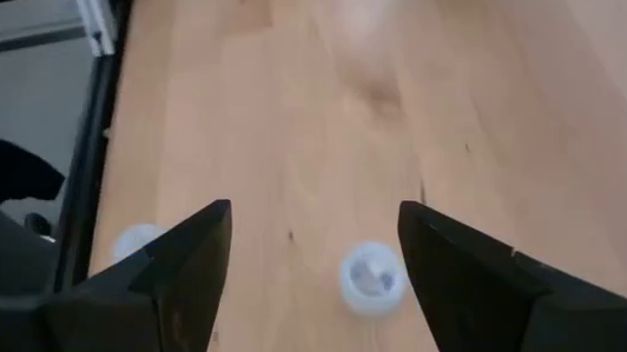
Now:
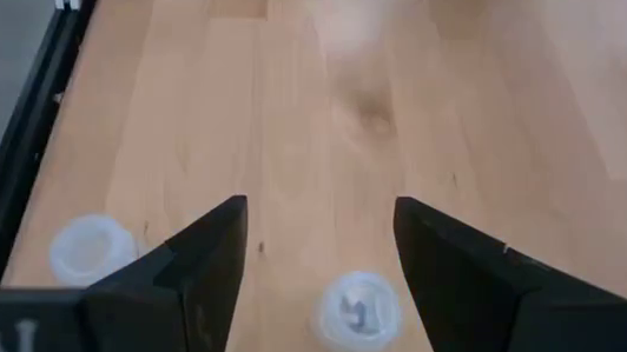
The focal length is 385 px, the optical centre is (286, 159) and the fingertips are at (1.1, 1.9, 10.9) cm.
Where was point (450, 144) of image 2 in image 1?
[461, 116]
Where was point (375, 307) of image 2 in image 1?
[379, 272]
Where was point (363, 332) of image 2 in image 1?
[372, 295]
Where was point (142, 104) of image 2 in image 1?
[174, 125]
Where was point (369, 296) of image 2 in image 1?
[374, 262]
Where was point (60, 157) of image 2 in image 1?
[114, 179]
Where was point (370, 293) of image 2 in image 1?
[375, 260]
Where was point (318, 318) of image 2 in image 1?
[342, 290]
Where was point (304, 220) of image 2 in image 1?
[326, 207]
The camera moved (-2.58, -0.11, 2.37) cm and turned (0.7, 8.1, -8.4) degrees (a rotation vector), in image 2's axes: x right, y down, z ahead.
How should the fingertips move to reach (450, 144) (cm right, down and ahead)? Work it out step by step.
Match in image 1: (461, 116)
Lens distortion: small
Corrected for the turn = (461, 116) rotated by (-0.7, -8.1, 8.4) degrees = (403, 144)
Disparity in x = 403 - 450 = -47 px
Pixels from centre = 403 - 286 = 117 px
Depth = (focal length * move right - pixels from centre * move ahead) / disparity = (385 * (-2.58) - 117 * 2.37) / (-47) = (-993.3 - 277.29) / (-47) = -1270.59 / (-47) = 27.0 cm
Right of the camera = (x - centre x) * depth / focal length = (450 - 286) * 27.0 / 385 = 11.5 cm
Down from the camera = (y - centre y) * depth / focal length = (144 - 159) * 27.0 / 385 = -1.1 cm
Offset = (right, down, depth) - fingertips = (11.5, -1.1, 27.0) - (1.1, 1.9, 10.9) = (10.4, -3.0, 16.1) cm
Would closing now pinch that exact spot? no
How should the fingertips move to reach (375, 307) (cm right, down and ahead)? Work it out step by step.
Match in image 1: (379, 272)
Lens distortion: small
Corrected for the turn = (379, 272) rotated by (-0.7, -8.1, 8.4) degrees = (306, 283)
Disparity in x = 306 - 375 = -69 px
Pixels from centre = 306 - 286 = 20 px
Depth = (focal length * move right - pixels from centre * move ahead) / disparity = (385 * (-2.58) - 20 * 2.37) / (-69) = (-993.3 - 47.4) / (-69) = -1040.7 / (-69) = 15.1 cm
Right of the camera = (x - centre x) * depth / focal length = (375 - 286) * 15.1 / 385 = 3.5 cm
Down from the camera = (y - centre y) * depth / focal length = (307 - 159) * 15.1 / 385 = 5.8 cm
Offset = (right, down, depth) - fingertips = (3.5, 5.8, 15.1) - (1.1, 1.9, 10.9) = (2.4, 3.9, 4.2) cm
Would closing now pinch that exact spot? no
